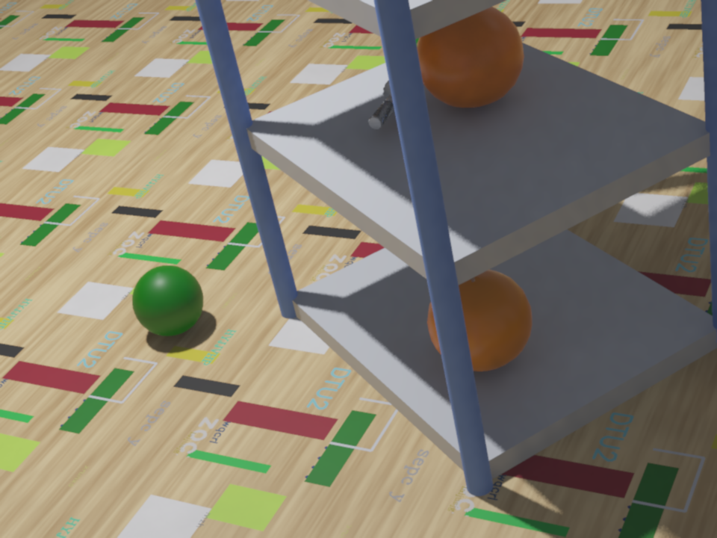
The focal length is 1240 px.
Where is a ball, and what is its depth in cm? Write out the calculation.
Pixel: (167, 300)
Opposite edges: (132, 300), (203, 300)
Size in pixels = 203 − 132 = 71 px
Real size ≈ 5.5 cm
Distance from the camera = focal length × real size ÷ size in pixels = 1240 × 5.5 ÷ 71 = 96.1 cm
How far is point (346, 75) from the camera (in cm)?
135.2
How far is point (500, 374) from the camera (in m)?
0.86
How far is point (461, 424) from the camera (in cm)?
76.0
